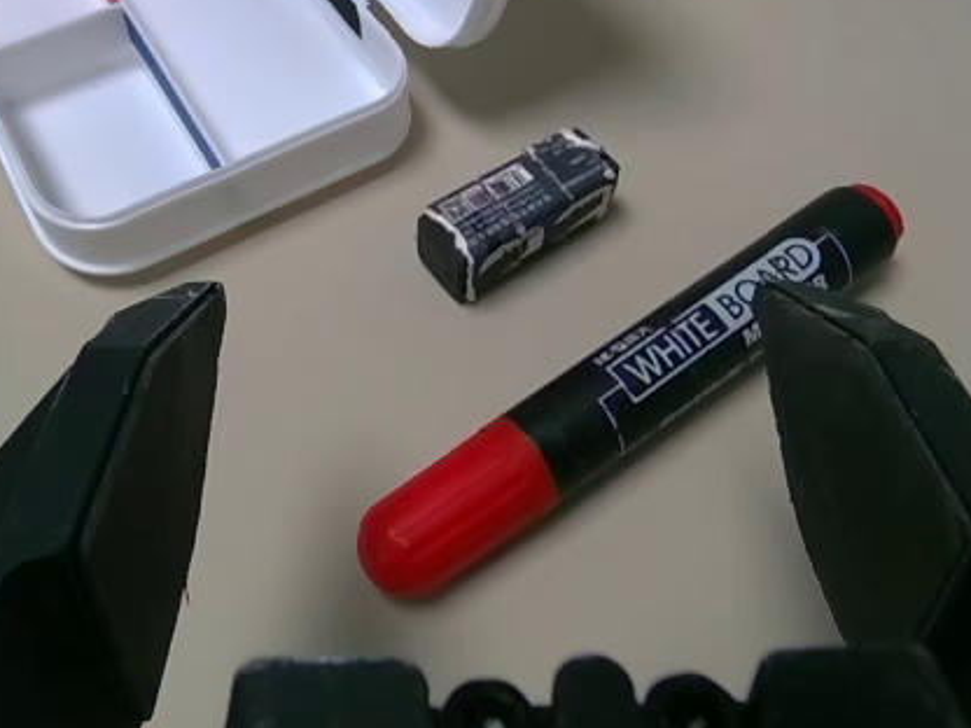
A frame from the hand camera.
<question>I'd like to know the width of the red cap located at (486, 491). Measure in cm. Reply in plain English.</question>
<answer>The breadth of the red cap located at (486, 491) is about 1.6cm.</answer>
<question>Tell me the distance from the camera to the stub located at (496, 222). Measure in cm. Reply in plain English.</question>
<answer>The estimated depth of the stub located at (496, 222) from the camera is 18.1cm.</answer>
<question>Any idea how wide the stub located at (496, 222) is, in cm? Reply in plain English.</question>
<answer>For the stub located at (496, 222), the width is 1.9cm.</answer>
